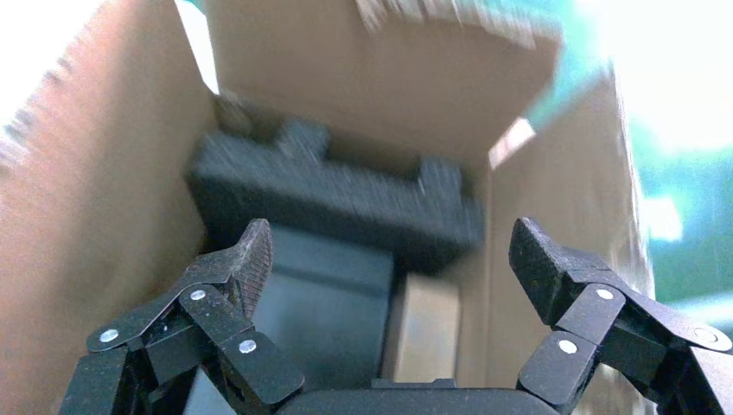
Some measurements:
The real-world distance between point (x=283, y=189) and point (x=664, y=326) is approximately twenty-eight centimetres.
Measured point to point, point (x=225, y=154) and point (x=383, y=296) are twenty centimetres apart.
Along the optical axis, point (x=284, y=268) lies beyond point (x=551, y=302) by twenty-six centimetres.
The camera's distance to point (x=653, y=388) comes out to nine centimetres.
Checking point (x=225, y=154) against point (x=664, y=326), the one with less depth is point (x=664, y=326).
The camera is separated from point (x=383, y=296) by thirty-eight centimetres.
In this image, the depth of point (x=283, y=189) is roughly thirty-two centimetres.
